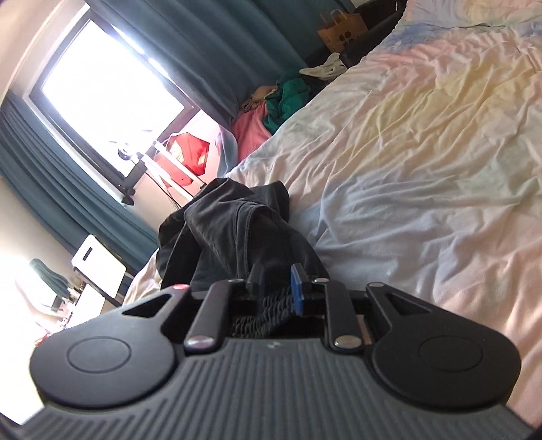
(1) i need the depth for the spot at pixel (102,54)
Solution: 1.34 m
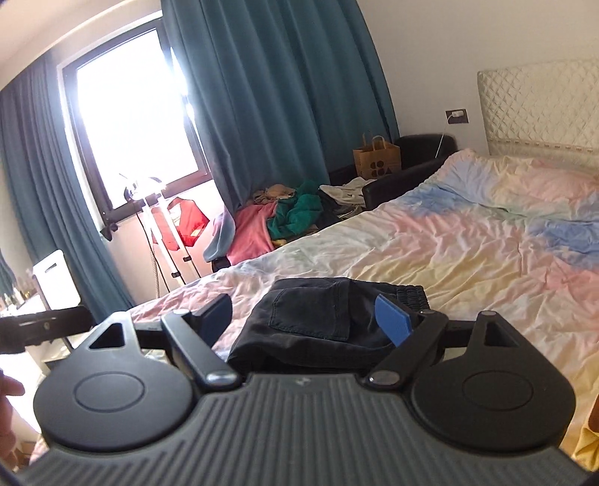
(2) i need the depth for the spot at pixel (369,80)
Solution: 1.83 m
